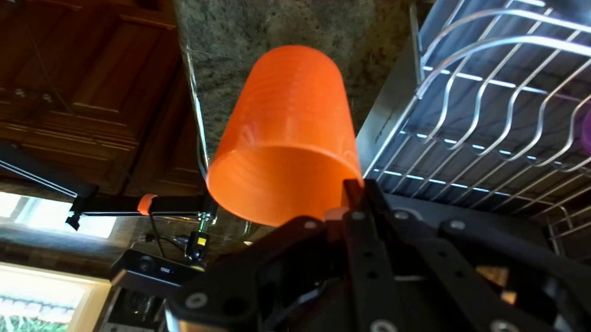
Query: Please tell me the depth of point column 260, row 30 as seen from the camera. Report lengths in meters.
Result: 0.339 m
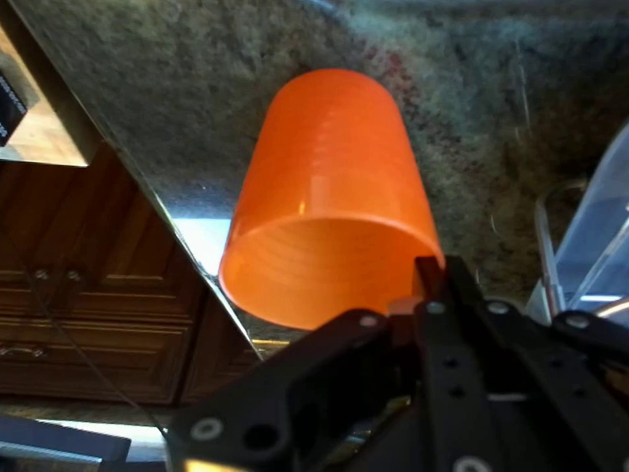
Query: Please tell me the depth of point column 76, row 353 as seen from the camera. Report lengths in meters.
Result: 1.002 m
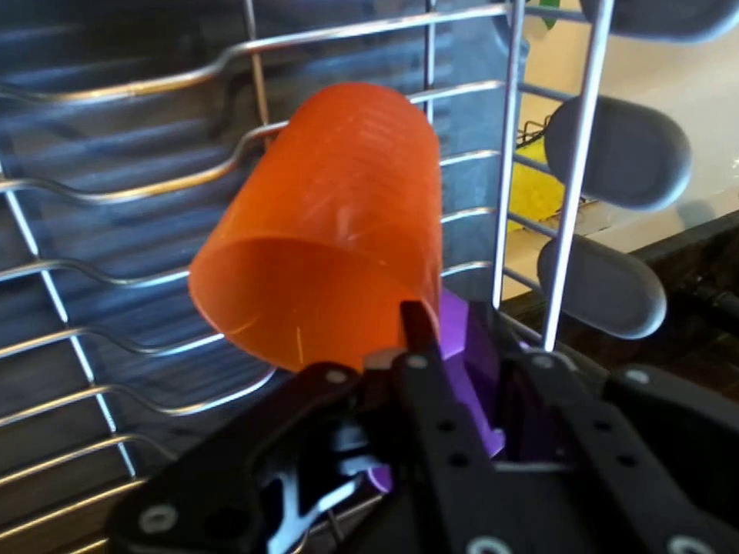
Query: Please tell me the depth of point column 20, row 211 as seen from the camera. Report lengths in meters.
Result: 0.183 m
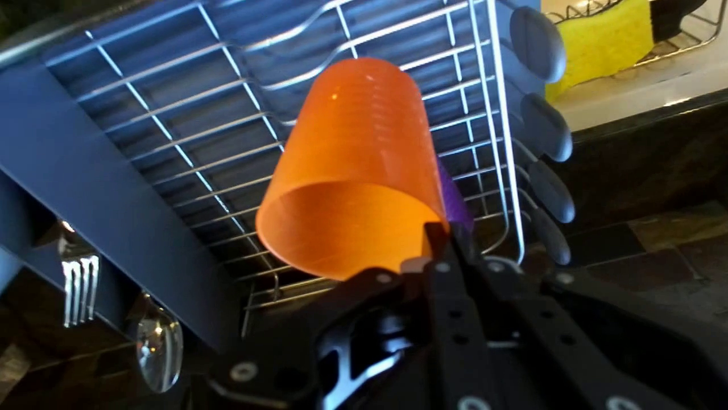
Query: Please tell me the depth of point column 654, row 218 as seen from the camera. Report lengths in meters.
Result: 0.497 m
